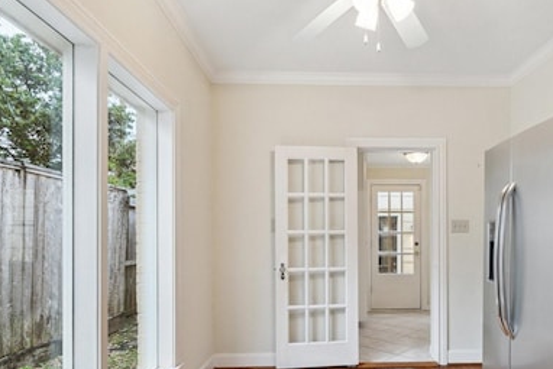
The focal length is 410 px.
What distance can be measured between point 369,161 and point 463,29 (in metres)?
3.58

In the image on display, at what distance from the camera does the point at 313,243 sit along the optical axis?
3573 mm

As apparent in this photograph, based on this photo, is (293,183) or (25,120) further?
(293,183)

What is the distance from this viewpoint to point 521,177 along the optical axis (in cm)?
180

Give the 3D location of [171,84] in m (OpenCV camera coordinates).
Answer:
(-0.64, -0.62, 2.79)

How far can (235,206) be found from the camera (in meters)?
3.70

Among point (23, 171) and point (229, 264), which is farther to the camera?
point (229, 264)

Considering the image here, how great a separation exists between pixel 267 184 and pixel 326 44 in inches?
50.2

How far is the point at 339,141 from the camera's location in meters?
3.67

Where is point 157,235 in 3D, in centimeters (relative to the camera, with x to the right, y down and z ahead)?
(-75, 34, 276)

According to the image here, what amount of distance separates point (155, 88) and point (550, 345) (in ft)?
7.82

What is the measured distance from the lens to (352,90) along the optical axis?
3.69 metres

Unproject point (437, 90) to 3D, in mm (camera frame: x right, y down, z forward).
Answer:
(1484, -854, 3622)

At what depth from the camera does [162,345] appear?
267 cm

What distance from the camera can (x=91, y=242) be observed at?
180 centimetres

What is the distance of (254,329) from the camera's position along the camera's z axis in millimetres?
3563

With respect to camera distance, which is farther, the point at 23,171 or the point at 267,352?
the point at 267,352

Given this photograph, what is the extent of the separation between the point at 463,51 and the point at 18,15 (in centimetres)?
280

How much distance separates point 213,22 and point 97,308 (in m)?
1.99

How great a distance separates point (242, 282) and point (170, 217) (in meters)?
1.15

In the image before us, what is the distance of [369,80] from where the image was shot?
12.0 ft

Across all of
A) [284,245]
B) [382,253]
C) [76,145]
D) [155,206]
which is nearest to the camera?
[76,145]

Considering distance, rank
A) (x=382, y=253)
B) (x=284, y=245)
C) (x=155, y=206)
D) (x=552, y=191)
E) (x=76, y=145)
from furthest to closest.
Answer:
(x=382, y=253) > (x=284, y=245) > (x=155, y=206) > (x=76, y=145) > (x=552, y=191)
